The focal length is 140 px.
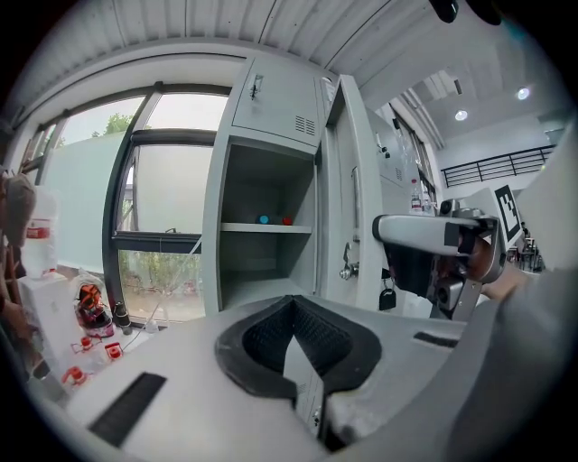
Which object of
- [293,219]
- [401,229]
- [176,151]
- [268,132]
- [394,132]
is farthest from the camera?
[176,151]

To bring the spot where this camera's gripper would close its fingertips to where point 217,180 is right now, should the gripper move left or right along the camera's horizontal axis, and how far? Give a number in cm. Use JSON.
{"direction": "left", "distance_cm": 16.5}

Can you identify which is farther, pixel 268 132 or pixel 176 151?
pixel 176 151

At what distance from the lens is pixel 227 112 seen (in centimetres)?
27.1

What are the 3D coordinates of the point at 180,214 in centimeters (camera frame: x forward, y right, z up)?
(87.1, -83.9, 12.0)

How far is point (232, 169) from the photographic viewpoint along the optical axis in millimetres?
461

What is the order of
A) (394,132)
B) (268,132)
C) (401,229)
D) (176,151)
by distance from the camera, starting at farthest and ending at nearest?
(176,151), (394,132), (268,132), (401,229)

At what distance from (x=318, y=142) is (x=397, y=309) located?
85.9cm

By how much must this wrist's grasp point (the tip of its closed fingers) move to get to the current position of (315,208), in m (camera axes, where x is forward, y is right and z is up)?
(0.255, 0.061, 0.111)

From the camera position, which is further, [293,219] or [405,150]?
[405,150]

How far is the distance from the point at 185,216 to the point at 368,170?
3.799 ft

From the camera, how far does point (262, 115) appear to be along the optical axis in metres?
0.309

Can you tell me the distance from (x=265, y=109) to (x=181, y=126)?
1.164 m

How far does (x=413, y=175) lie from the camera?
2.365 ft

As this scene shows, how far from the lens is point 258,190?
695mm

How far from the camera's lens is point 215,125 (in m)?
0.936

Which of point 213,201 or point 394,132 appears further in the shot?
point 394,132

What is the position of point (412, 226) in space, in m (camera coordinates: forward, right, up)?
(0.094, 0.105, 0.003)

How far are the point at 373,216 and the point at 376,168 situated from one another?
62 mm

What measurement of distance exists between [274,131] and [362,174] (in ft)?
0.992

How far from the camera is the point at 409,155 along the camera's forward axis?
74.4 cm

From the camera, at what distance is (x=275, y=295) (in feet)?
1.288

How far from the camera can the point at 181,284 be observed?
2.740ft

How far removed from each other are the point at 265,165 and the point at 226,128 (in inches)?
7.34

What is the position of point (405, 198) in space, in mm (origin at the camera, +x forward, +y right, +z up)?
(605, 631, 170)

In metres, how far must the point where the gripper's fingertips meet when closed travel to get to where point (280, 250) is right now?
0.568

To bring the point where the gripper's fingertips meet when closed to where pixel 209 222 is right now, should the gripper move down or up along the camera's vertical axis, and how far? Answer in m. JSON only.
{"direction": "up", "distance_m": 0.069}
